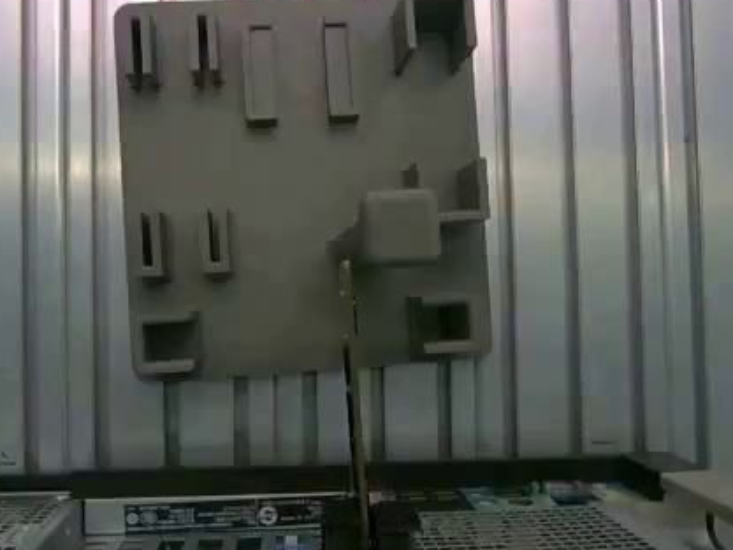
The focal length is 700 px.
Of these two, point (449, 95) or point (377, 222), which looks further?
point (449, 95)

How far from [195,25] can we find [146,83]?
0.044 m

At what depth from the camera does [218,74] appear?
0.385 m

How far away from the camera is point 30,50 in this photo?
390 millimetres

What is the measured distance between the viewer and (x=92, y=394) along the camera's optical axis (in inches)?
15.34

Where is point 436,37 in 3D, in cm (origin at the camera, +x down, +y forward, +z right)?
(-14.0, 41.3, 4.1)

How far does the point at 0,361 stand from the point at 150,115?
0.538 ft

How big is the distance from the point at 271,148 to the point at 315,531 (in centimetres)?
21.4

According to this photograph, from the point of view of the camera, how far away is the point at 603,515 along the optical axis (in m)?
0.348

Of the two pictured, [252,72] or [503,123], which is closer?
[252,72]

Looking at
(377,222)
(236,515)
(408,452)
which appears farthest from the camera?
(408,452)

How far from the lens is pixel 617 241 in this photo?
432 mm

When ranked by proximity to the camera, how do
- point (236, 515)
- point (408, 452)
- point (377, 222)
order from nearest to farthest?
point (377, 222)
point (236, 515)
point (408, 452)

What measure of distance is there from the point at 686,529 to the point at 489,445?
0.116 m

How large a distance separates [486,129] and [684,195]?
0.131 metres

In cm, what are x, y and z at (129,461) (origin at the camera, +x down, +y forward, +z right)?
(10.7, 39.1, -13.6)

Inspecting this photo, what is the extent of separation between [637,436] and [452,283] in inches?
5.77

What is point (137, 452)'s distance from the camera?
0.392 metres

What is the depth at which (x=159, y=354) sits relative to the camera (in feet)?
1.191

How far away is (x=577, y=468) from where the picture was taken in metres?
0.404

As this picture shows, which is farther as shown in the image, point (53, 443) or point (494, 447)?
point (494, 447)

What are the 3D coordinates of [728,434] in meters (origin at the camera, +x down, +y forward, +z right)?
(0.097, 0.436, 0.220)

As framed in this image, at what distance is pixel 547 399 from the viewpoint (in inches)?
16.66
